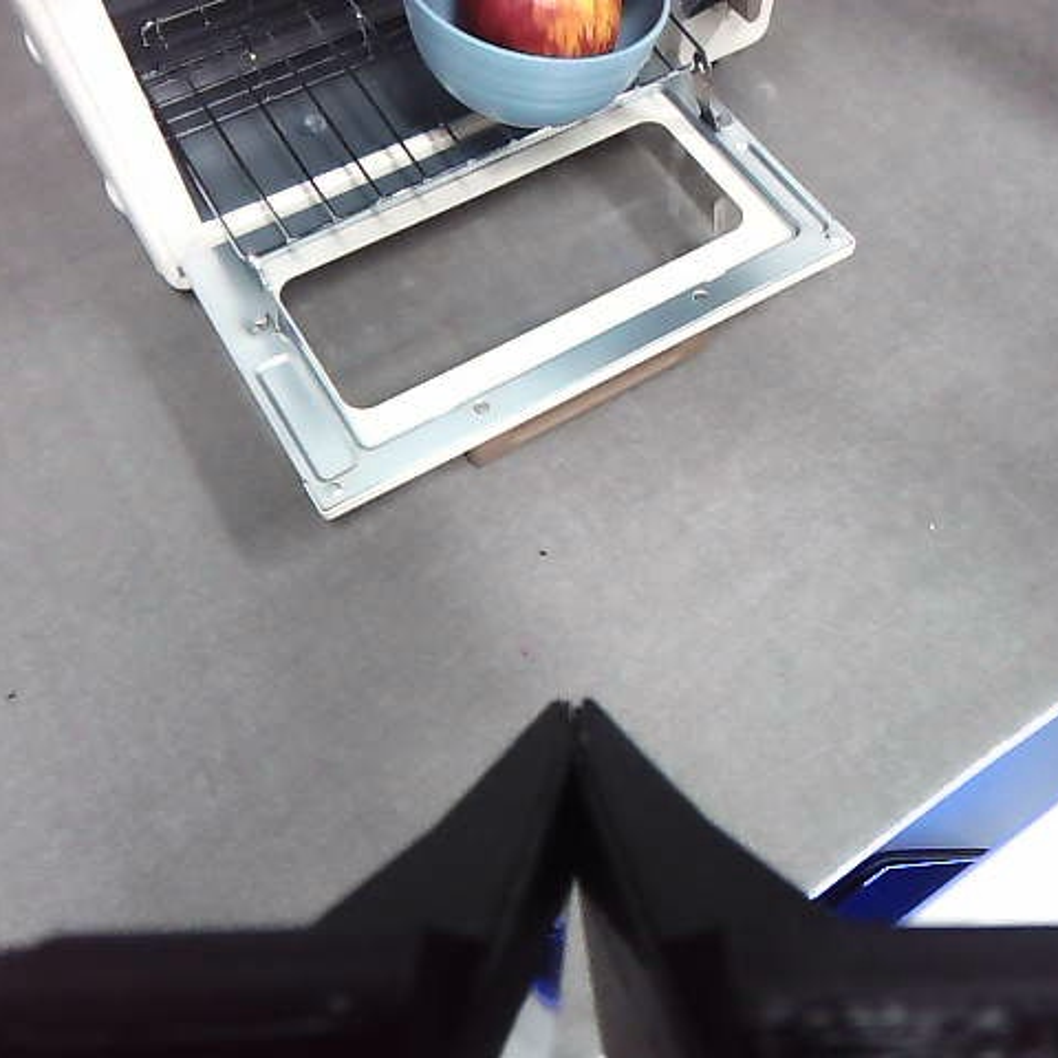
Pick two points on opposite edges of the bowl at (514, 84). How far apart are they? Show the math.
True size ≈ 10.0 cm
Opposite edges: (426, 63), (644, 63)
Size in pixels = 644 − 426 = 218 px
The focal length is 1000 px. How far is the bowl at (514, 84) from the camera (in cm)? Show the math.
Distance = focal length × true size / size in pixels = 1000 × 10.0 / 218 = 45.9 cm
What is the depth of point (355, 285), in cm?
53.6
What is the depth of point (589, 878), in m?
0.109
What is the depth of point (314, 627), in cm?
45.1
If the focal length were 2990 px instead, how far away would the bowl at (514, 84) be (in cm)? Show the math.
Distance = focal length × true size / size in pixels = 2990 × 10.0 / 218 = 137.2 cm
